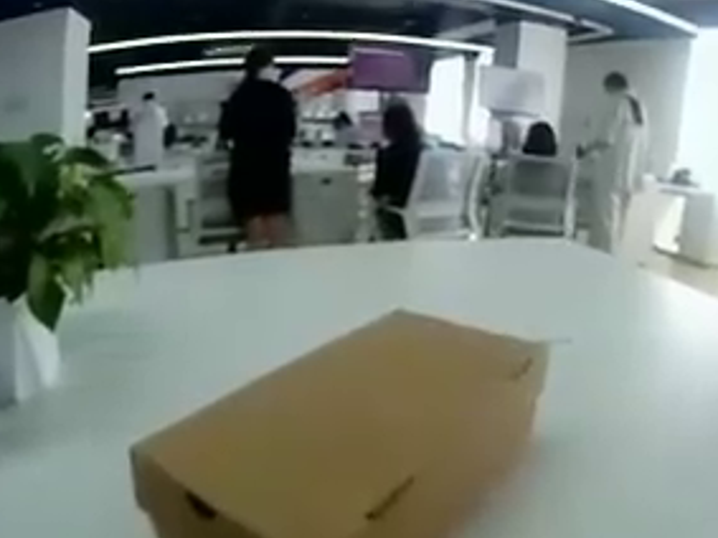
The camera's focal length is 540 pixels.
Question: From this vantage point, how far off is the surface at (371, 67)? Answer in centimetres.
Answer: 331.6 cm.

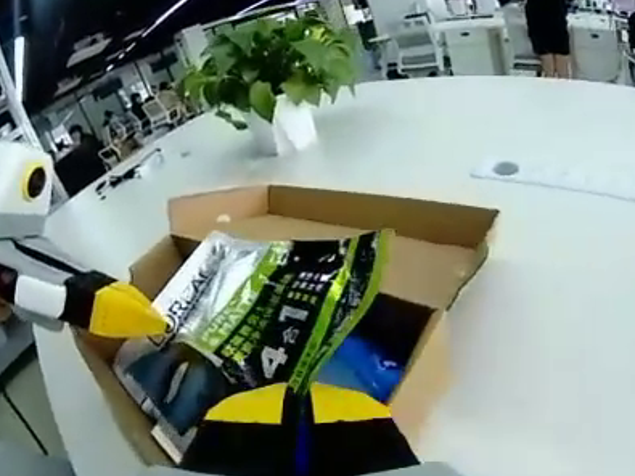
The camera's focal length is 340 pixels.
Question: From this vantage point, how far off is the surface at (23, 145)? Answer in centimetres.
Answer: 15.5 cm.

